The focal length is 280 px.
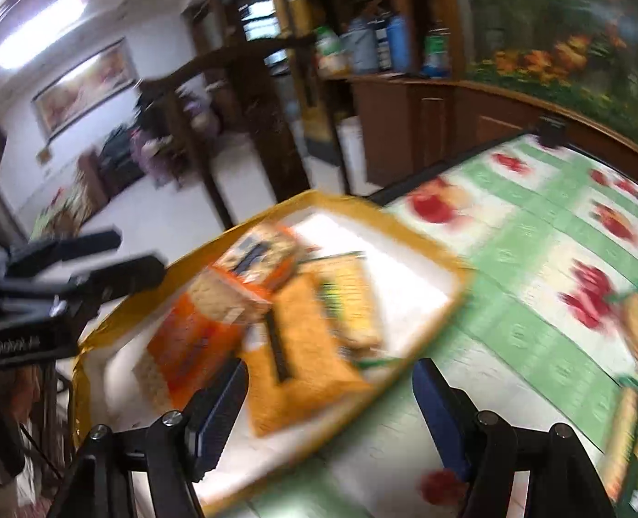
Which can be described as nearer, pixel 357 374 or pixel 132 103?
pixel 357 374

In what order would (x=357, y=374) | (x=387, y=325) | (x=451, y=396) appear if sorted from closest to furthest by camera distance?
(x=451, y=396)
(x=357, y=374)
(x=387, y=325)

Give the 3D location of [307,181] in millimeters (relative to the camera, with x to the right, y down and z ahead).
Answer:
(-29, -191, 681)

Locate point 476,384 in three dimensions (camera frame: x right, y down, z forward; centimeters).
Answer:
(10.4, 8.1, 15.3)

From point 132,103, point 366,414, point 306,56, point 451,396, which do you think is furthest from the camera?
point 132,103

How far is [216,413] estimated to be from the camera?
74mm

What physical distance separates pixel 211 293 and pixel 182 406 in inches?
3.19

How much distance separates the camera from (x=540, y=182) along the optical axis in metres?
0.306

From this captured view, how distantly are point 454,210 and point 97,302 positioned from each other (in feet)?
1.056

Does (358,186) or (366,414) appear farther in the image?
(358,186)

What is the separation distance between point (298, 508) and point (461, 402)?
0.411 ft

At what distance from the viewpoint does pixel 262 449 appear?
144mm

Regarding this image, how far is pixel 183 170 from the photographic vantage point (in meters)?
2.737

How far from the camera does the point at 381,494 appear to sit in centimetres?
11.7

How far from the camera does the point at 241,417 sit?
0.162 meters

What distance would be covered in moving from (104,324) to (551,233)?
463mm

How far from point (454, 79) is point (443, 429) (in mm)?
1489

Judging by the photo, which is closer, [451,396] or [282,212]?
[451,396]

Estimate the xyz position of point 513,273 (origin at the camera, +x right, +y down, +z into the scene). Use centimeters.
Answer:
(17.4, 0.9, 21.1)

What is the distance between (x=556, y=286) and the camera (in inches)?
7.40

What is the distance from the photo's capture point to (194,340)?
17.1cm

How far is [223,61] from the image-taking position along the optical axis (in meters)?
0.450

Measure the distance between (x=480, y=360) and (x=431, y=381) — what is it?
0.114 meters
